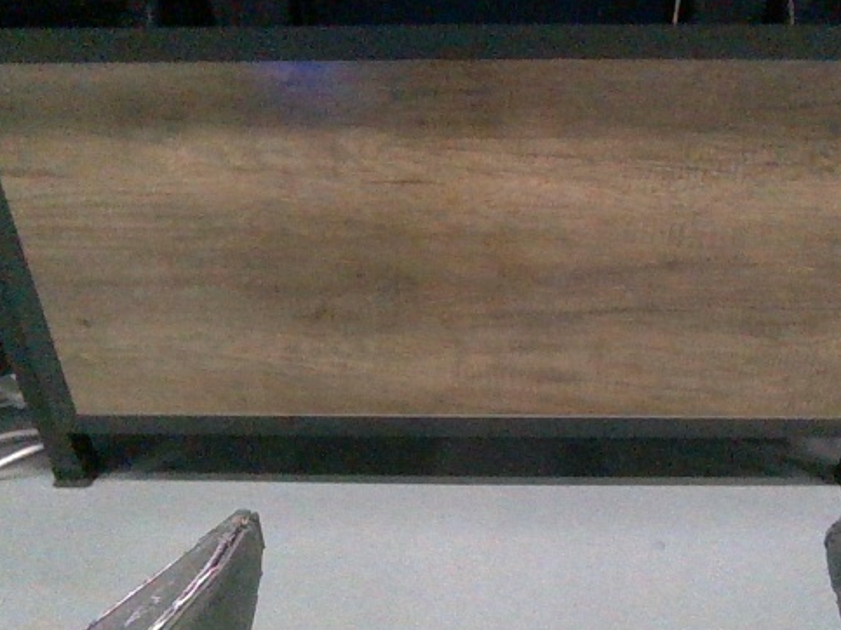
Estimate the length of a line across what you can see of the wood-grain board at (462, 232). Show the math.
Real span ≈ 38.8 cm
Edge pixels: (461, 415), (463, 62)
Span in the image = sqrt((463 - 461)^2 + (415 - 62)^2) = 353 px
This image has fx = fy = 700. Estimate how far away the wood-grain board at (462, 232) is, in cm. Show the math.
Distance from the camera = focal length * real span / span in the image = 700 * 38.8 / 353 = 76.9 cm
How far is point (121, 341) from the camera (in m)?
0.797
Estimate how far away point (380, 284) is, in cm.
74.9
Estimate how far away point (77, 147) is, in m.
0.680
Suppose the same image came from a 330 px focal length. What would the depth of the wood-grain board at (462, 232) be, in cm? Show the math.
Distance from the camera = focal length * real span / span in the image = 330 * 38.8 / 353 = 36.3 cm
